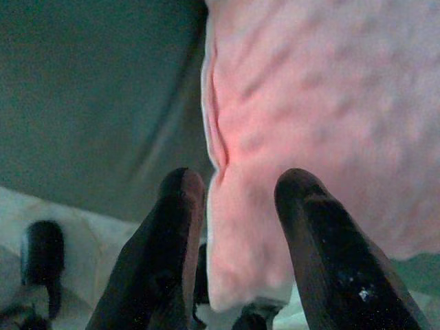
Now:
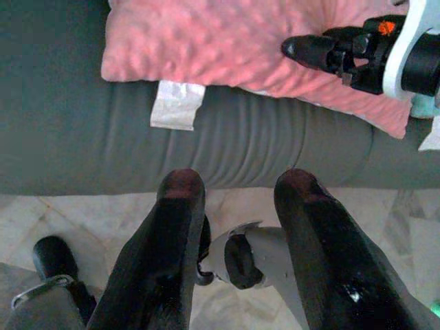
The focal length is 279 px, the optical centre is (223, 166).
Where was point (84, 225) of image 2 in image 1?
[87, 220]
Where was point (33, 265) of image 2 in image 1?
[19, 247]
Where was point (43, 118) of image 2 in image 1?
[51, 100]
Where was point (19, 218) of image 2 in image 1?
[22, 192]
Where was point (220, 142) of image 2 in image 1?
hidden
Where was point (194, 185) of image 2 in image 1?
on the gripper
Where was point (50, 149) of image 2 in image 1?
[49, 147]
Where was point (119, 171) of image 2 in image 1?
[139, 200]
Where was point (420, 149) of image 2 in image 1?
out of view
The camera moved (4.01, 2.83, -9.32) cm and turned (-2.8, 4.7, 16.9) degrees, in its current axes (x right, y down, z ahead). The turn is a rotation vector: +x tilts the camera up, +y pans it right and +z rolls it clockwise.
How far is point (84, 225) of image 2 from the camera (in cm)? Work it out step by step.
In image 1: (87, 220)
Lens distortion: small
Without the rotation = (87, 220) rotated by (2.8, -4.7, -16.9) degrees = (80, 250)
Shift in y = 250 - 225 = 25 px
Pixels from centre = 250 - 166 = 84 px
Depth = (focal length * move down - pixels from centre * move ahead) / shift = (279 * 2.83 - 84 * (-9.32)) / 25 = (789.57 - (-782.88)) / 25 = 1572.45 / 25 = 62.9 cm
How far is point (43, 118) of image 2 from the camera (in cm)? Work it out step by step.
In image 1: (51, 100)
Lens distortion: small
Without the rotation = (51, 100) rotated by (2.8, -4.7, -16.9) degrees = (1, 142)
Shift in x = 1 - 43 = -42 px
Pixels from centre = 1 - 223 = -222 px
Depth = (focal length * move right - pixels from centre * move ahead) / shift = (279 * 4.01 - (-222) * (-9.32)) / (-42) = (1118.79 - 2069.04) / (-42) = -950.25 / (-42) = 22.6 cm
